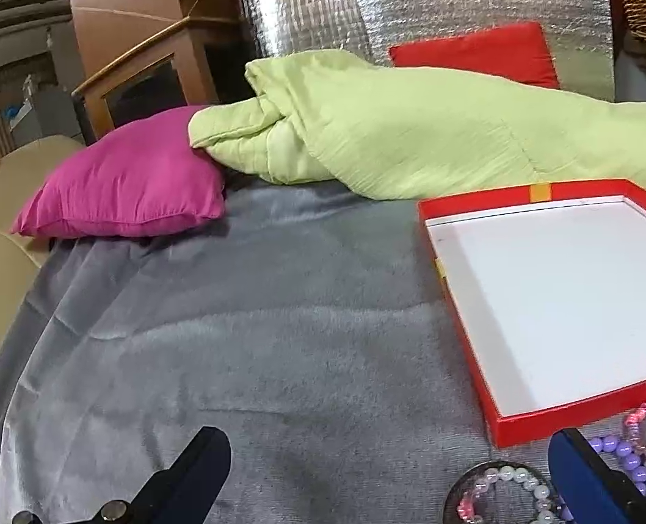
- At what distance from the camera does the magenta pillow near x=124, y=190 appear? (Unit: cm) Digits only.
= 52.8
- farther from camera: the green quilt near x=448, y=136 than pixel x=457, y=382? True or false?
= true
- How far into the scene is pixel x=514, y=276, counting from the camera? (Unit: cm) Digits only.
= 28.0
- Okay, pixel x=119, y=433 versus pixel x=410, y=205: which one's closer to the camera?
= pixel x=119, y=433
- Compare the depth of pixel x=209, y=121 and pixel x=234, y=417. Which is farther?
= pixel x=209, y=121
